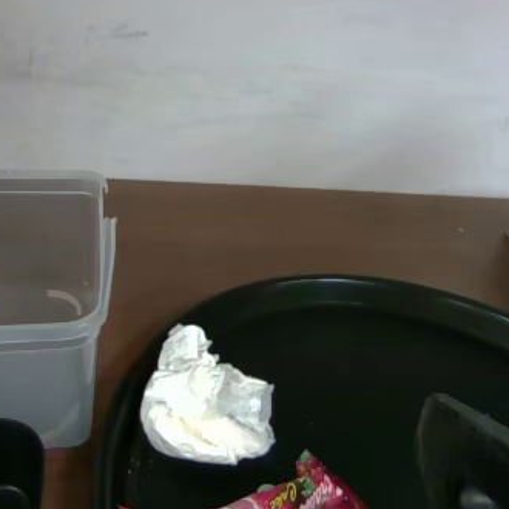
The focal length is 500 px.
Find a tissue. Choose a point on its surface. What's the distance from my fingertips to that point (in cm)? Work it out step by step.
Where the fingertips would meet: at (177, 423), depth: about 9.5 cm
Tissue: at (205, 401), depth: about 28.7 cm
Forward = object depth - fingertip depth = 28.7 - 9.5 = 19.2 cm
Right of the fingertips: about 1.4 cm
Down from the fingertips: about 5.6 cm
Straight-line distance = sqrt(forward^2 + right^2 + down^2) = sqrt(19.2^2 + 1.4^2 + 5.6^2) = 20.0 cm
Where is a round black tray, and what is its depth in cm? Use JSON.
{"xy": [360, 344], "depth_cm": 38.0}
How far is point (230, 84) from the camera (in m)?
0.576
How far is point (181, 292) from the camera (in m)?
0.431
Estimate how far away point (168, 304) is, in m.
0.415
